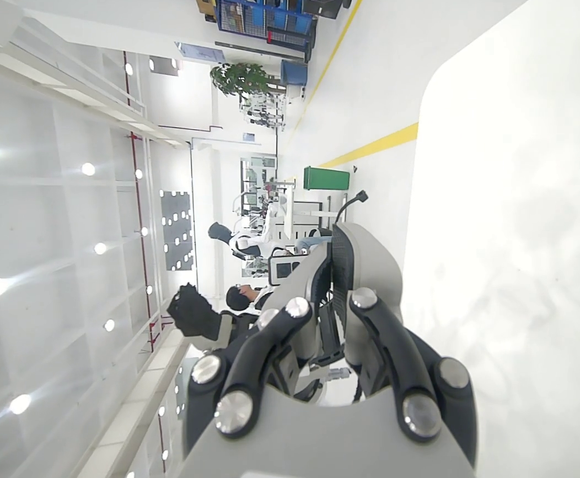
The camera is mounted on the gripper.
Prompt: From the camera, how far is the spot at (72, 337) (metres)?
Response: 4.97 m

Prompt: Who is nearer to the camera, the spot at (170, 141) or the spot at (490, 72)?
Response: the spot at (490, 72)

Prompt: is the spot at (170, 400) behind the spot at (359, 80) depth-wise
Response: yep

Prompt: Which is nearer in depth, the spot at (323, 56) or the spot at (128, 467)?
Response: the spot at (323, 56)

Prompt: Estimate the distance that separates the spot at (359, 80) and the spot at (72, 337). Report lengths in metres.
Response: 6.07 m

